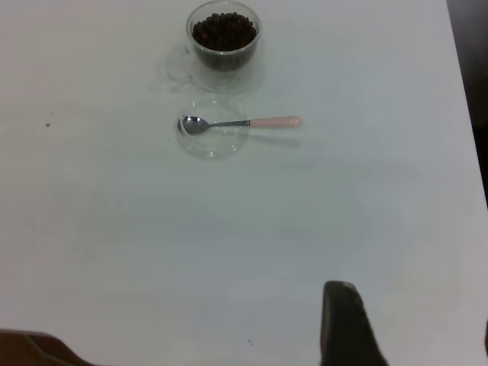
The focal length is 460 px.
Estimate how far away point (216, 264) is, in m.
0.48
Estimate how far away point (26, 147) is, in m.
0.55
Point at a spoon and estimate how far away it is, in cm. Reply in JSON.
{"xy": [194, 125], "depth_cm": 55.4}
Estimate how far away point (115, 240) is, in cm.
49.3
